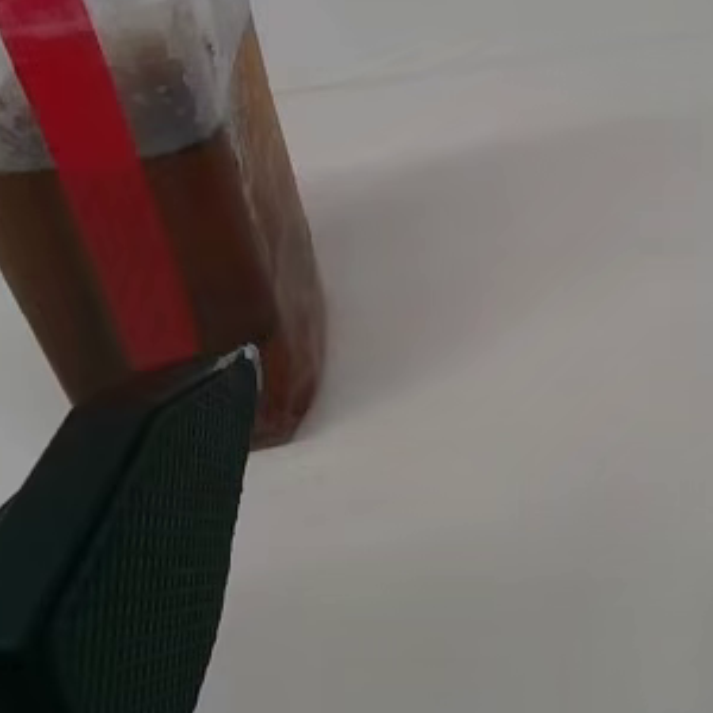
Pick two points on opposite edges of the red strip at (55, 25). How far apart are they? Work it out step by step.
True span ≈ 1.1 cm
Edges: (8, 46), (87, 12)
Apparent span = √((87 − 8)² + (46 − 12)²) = 86 px
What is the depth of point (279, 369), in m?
0.166
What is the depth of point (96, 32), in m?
0.122
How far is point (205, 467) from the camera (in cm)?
8.5
